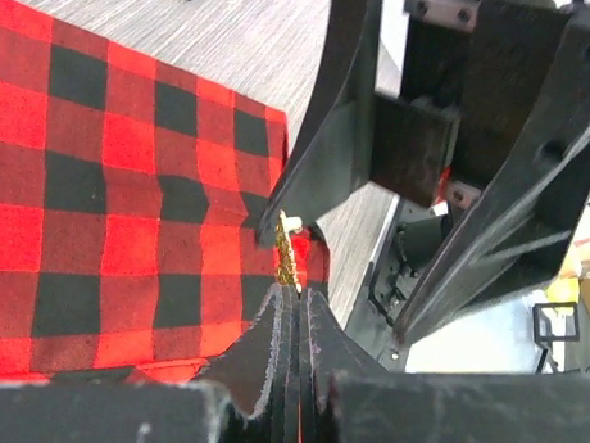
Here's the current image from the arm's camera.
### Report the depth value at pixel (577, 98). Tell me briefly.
From the lens, pixel (577, 98) is about 15.9 centimetres away.

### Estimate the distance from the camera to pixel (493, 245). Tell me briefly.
Measured from the camera, pixel (493, 245) is 18.0 centimetres away.

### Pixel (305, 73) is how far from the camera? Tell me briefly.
Pixel (305, 73) is at a depth of 55.1 centimetres.

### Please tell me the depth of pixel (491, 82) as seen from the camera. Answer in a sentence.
As far as I can tell, pixel (491, 82) is 19.7 centimetres from the camera.

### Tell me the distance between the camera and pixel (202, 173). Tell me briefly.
Pixel (202, 173) has a depth from the camera of 40.4 centimetres.

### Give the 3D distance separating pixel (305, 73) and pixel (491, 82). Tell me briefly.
The distance of pixel (305, 73) from pixel (491, 82) is about 37.5 centimetres.

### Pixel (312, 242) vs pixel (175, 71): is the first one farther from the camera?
Yes

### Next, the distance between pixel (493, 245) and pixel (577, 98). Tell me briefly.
As the crow flies, pixel (493, 245) to pixel (577, 98) is 5.6 centimetres.

